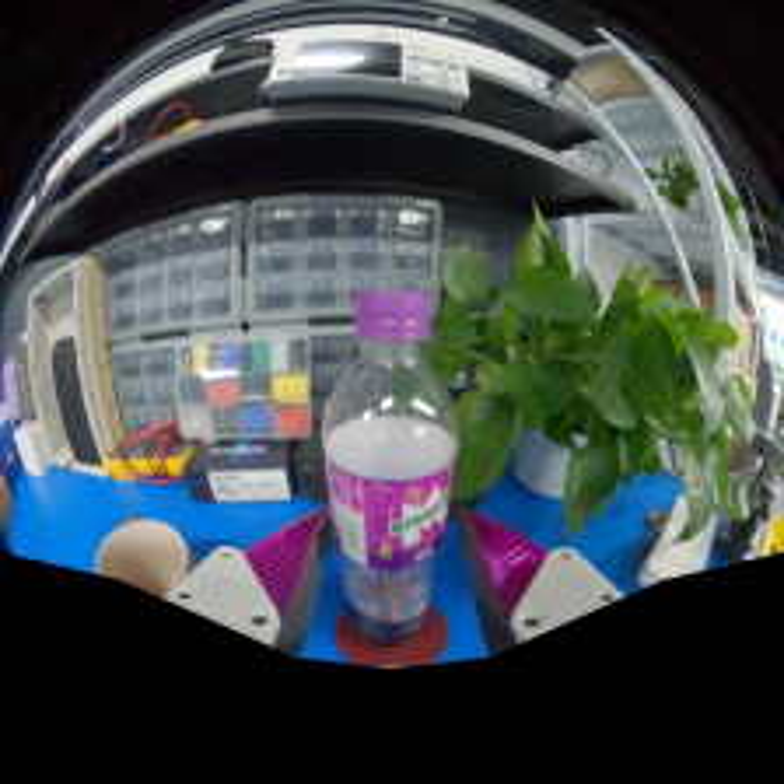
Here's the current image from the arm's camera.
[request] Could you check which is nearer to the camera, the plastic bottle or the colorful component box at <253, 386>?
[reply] The plastic bottle
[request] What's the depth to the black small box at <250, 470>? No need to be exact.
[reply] Approximately 316 millimeters
